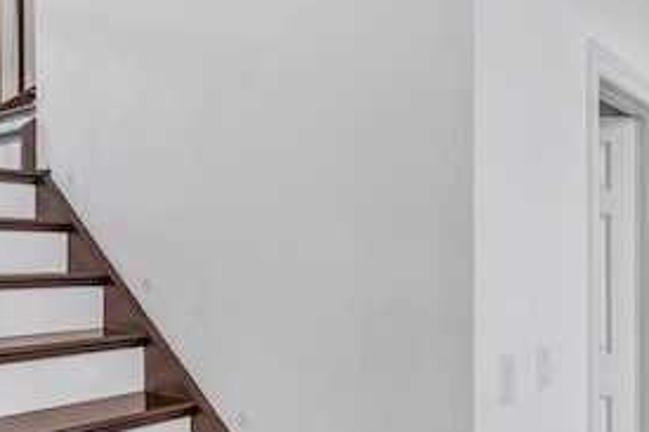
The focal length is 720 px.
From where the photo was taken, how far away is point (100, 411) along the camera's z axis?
2.23 metres

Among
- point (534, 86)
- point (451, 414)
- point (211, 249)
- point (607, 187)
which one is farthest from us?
point (607, 187)

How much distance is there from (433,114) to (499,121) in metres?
0.17

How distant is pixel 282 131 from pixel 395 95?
423 mm

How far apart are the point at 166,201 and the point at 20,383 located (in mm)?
732

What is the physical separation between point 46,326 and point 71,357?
0.87ft

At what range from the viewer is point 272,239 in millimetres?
2146

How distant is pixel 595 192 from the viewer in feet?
7.43

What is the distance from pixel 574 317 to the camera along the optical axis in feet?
7.05

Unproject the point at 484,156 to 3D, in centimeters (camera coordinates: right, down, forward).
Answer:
(39, -14, 170)

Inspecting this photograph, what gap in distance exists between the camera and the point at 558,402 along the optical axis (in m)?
2.05

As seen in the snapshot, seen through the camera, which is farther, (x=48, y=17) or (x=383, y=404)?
(x=48, y=17)

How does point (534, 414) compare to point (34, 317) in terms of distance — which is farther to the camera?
point (34, 317)

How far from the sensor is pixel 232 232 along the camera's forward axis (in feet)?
7.48

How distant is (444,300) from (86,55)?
1.92 meters

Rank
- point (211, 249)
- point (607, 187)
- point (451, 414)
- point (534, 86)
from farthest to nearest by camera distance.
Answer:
point (607, 187) → point (211, 249) → point (534, 86) → point (451, 414)

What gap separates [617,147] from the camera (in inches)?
118

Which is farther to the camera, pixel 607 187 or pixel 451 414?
pixel 607 187

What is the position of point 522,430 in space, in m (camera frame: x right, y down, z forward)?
(0.53, 0.57, 1.84)

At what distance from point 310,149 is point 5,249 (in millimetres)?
1304

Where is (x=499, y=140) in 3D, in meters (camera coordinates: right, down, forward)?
(0.43, -0.18, 1.76)

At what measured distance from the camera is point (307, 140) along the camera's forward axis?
2.05 m

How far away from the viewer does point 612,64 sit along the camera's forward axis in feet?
8.10
